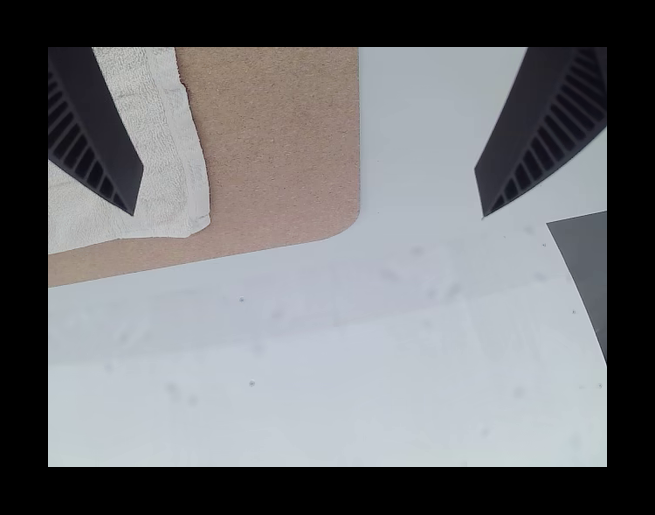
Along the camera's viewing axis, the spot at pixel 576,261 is 79.7 centimeters out.
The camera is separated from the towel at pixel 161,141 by 32.8 centimeters.
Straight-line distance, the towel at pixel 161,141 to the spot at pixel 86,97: 24.5 centimeters.
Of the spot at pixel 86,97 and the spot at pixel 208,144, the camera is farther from the spot at pixel 208,144.
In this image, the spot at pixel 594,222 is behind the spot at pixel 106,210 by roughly 47.6 centimeters.
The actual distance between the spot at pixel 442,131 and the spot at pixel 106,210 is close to 28.5 centimeters.
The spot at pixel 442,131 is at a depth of 36.8 centimeters.
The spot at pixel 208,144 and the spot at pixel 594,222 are 85.3 centimeters apart.
